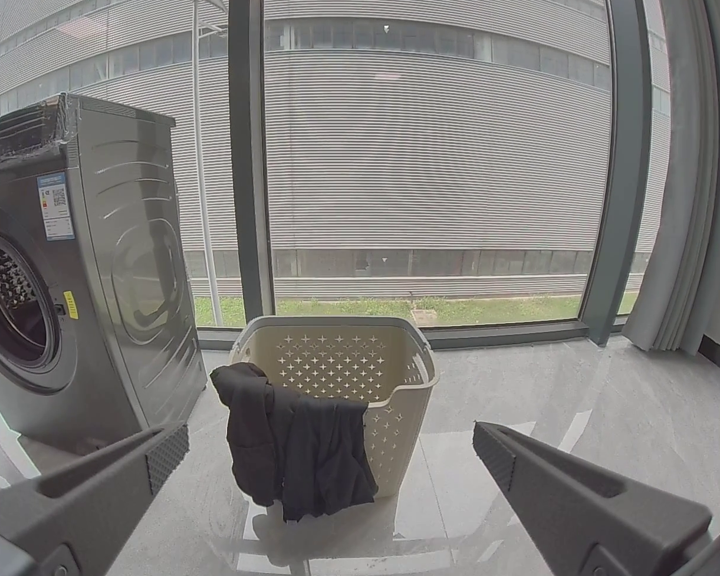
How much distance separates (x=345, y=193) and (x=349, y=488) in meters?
0.860

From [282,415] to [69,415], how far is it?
1.848 feet

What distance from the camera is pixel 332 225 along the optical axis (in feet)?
3.474

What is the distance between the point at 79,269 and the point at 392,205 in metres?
0.925

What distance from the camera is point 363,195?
1.029 meters

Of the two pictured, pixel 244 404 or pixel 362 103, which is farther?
pixel 362 103

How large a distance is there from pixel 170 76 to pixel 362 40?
667mm

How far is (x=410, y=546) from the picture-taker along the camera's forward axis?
52.3cm

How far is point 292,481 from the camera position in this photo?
491 mm

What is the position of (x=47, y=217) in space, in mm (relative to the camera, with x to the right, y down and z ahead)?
(-509, -112, 340)

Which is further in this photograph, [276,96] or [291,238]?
[291,238]

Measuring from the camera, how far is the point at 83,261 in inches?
15.02

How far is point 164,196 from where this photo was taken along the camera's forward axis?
64.3 centimetres

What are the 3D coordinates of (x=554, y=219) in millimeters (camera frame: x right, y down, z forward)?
(810, -274, 1157)

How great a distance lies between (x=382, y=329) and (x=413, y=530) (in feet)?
1.497

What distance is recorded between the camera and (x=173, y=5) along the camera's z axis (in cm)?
68.2

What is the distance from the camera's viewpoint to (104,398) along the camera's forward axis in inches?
19.21

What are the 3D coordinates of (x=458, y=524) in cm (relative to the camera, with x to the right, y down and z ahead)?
(22.7, 51.5, 56.9)

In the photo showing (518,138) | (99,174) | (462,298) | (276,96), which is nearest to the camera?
(99,174)

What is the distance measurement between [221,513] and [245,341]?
15.78 inches

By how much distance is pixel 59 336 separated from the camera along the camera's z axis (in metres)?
0.432

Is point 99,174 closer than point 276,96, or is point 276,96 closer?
point 99,174

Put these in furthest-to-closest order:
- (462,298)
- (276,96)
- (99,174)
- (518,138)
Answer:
(462,298) → (518,138) → (276,96) → (99,174)
